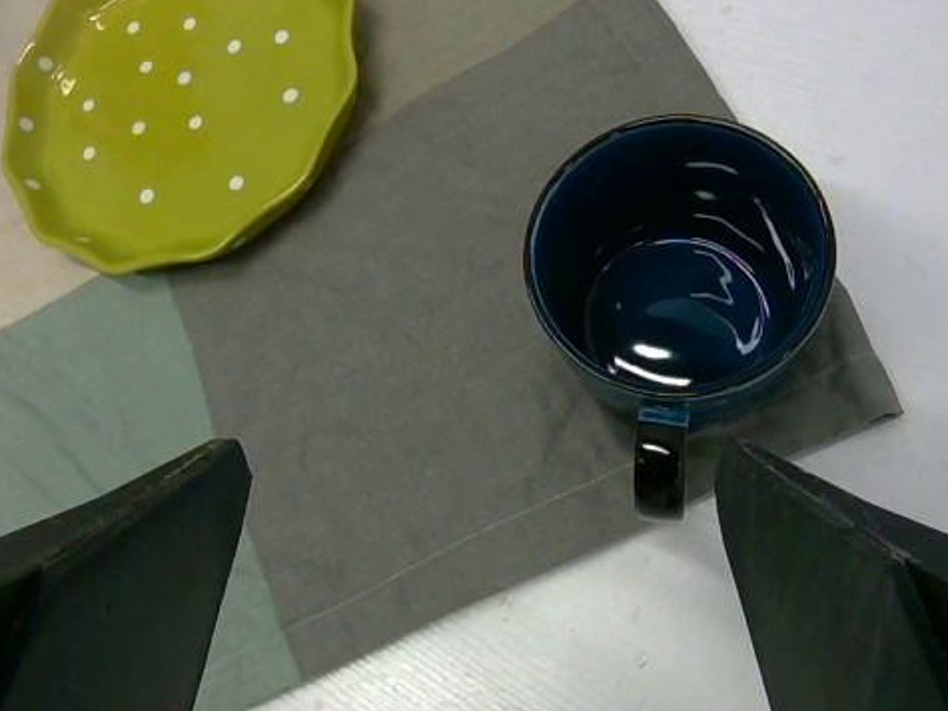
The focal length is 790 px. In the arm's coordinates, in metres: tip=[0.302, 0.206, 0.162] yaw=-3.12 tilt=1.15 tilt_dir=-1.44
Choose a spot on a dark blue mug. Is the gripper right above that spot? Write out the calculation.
Dark blue mug: at (679, 254)
Where the gripper would land: (581, 513)
Offset right in the image ~ 0.041 m
Offset up in the image ~ 0.097 m
Image right, in the arm's axes = (cos(yaw), sin(yaw)) = (cos(-3.12), sin(-3.12)) = (-1.000, -0.022)
Image up, in the arm's axes = (-sin(yaw), cos(yaw)) = (0.022, -1.000)
Move = offset right * image right + offset up * image up = 0.041 * (-1.000, -0.022) + 0.097 * (0.022, -1.000) = (-0.039, -0.098) m
New position = tip + move = (0.302, 0.206) + (-0.039, -0.098) = (0.263, 0.108) m
Length of the move = sqrt((-0.039)**2 + (-0.098)**2) = 0.105 m
Lined up (within 0.02 m)? 0.105 >= 0.02, so no
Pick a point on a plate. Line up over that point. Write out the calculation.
Plate: at (184, 84)
Where the gripper would land: (581, 513)
Offset right in the image ~ -0.191 m
Offset up in the image ~ 0.212 m
Image right, in the arm's axes = (cos(yaw), sin(yaw)) = (cos(-3.12), sin(-3.12)) = (-1.000, -0.022)
Image up, in the arm's axes = (-sin(yaw), cos(yaw)) = (0.022, -1.000)
Move = offset right * image right + offset up * image up = -0.191 * (-1.000, -0.022) + 0.212 * (0.022, -1.000) = (0.196, -0.208) m
New position = tip + move = (0.302, 0.206) + (0.196, -0.208) = (0.498, -0.002) m
Length of the move = sqrt(0.196**2 + (-0.208)**2) = 0.286 m
Already lined up (within 0.02 m)? 0.286 >= 0.02, so no
